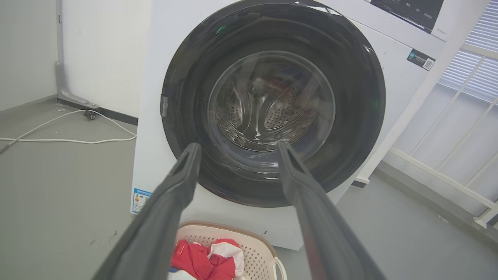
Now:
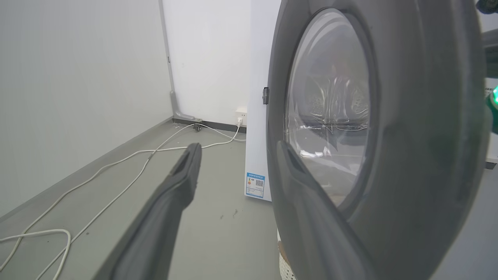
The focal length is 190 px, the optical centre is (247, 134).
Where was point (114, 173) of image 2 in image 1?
out of view
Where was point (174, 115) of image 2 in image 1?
[58, 93]
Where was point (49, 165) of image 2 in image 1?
out of view
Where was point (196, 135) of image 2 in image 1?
[87, 125]
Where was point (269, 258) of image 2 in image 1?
out of view
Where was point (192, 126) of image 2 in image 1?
[82, 112]
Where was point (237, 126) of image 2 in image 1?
hidden
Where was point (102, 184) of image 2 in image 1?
out of view
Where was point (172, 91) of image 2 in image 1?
[58, 62]
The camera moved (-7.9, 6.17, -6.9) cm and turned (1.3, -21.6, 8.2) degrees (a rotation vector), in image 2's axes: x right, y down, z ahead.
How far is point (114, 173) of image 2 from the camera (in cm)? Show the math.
In image 1: out of view, so can't triangulate
Estimated depth ≈ 91.5 cm
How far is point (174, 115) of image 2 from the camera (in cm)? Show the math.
In image 1: (58, 93)
Lens distortion: too large to triangulate
Estimated depth ≈ 137.2 cm
